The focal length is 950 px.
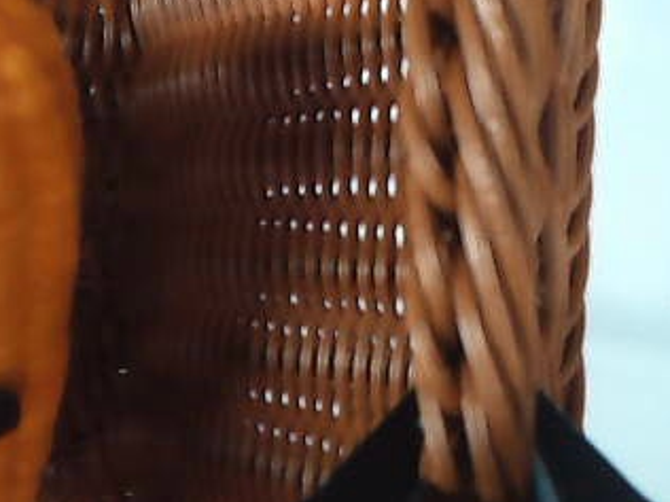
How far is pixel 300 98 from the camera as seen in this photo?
0.703ft

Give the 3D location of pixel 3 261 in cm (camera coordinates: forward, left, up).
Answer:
(19.5, 6.2, -0.2)

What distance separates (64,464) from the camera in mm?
261

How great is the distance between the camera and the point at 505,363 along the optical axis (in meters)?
0.103

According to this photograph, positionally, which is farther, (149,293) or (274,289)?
(149,293)

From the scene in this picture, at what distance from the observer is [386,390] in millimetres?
194

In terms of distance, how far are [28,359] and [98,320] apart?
2.57 inches

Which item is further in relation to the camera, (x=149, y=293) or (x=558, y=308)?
(x=149, y=293)

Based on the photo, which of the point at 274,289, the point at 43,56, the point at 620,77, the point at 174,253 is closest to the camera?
the point at 43,56

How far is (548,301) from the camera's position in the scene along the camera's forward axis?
0.115 metres

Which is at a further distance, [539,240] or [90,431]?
[90,431]

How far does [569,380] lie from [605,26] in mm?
276

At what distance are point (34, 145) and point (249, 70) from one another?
0.054 m

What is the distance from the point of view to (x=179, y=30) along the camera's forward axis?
245 millimetres

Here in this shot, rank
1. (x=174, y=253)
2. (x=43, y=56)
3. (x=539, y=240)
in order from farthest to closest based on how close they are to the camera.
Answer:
(x=174, y=253) > (x=43, y=56) > (x=539, y=240)

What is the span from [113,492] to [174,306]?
0.177 ft

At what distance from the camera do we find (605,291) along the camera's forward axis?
1.106 ft

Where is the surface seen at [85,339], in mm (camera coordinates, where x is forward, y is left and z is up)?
(269, 65, -24)

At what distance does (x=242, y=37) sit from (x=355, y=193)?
0.169 ft

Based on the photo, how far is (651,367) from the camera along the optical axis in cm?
31.6

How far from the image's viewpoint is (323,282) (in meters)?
0.210

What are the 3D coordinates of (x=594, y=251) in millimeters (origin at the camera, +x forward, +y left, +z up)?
(345, -96, 0)

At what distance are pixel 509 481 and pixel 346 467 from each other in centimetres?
1.8
